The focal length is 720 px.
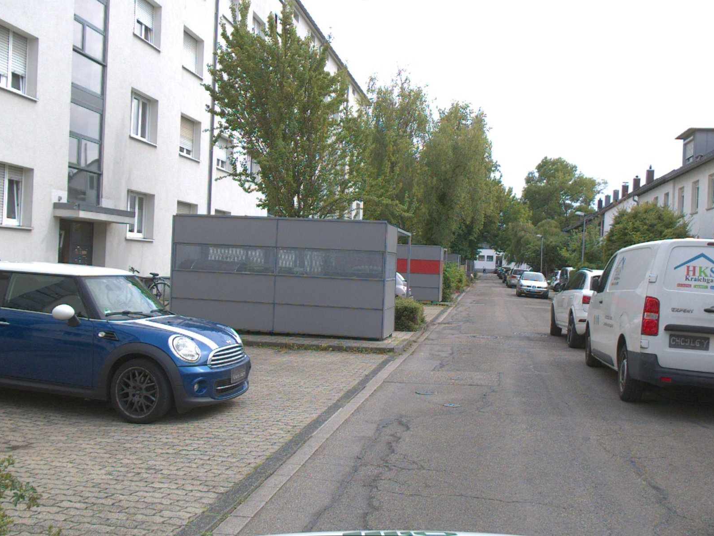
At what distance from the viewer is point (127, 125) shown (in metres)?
20.6

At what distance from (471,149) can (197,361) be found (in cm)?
3749

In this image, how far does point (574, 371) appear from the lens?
11.0 meters

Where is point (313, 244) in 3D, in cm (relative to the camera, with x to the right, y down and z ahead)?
(-88, -46, 1449)

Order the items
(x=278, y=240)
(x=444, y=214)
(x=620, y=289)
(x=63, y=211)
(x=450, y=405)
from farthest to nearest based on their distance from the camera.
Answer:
(x=444, y=214) → (x=63, y=211) → (x=278, y=240) → (x=620, y=289) → (x=450, y=405)

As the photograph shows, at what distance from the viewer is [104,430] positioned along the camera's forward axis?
6601 mm

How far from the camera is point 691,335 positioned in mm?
7799

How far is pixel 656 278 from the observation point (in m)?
7.98

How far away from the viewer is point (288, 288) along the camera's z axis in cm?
1460

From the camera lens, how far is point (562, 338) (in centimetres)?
1630

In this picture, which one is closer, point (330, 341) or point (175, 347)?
point (175, 347)

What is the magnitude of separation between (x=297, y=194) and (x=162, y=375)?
501 inches

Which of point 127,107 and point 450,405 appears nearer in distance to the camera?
point 450,405

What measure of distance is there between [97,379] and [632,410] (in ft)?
19.0

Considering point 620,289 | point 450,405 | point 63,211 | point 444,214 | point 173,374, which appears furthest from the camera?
point 444,214

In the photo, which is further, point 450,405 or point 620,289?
point 620,289

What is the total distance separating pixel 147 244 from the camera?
22.1 meters

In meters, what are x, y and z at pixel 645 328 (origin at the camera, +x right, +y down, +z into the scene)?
(3.21, 0.64, 8.01)

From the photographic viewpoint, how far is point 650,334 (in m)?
7.98

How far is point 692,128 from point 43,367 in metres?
36.5

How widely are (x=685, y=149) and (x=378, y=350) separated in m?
31.9

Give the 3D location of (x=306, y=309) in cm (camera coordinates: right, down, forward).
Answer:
(-101, 79, 1452)

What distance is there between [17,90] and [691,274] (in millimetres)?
14629
